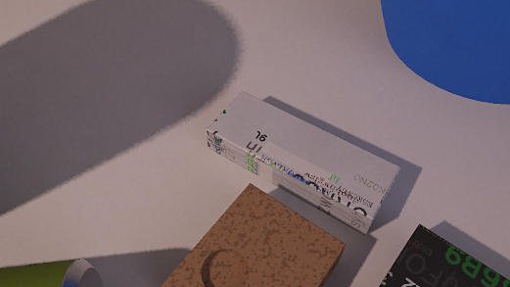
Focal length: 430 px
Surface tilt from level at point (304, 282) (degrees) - 0 deg
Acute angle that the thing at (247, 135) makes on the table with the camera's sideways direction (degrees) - 33 deg
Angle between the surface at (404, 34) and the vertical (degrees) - 16 deg
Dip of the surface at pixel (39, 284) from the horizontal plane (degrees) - 21 deg
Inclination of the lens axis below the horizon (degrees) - 53 deg
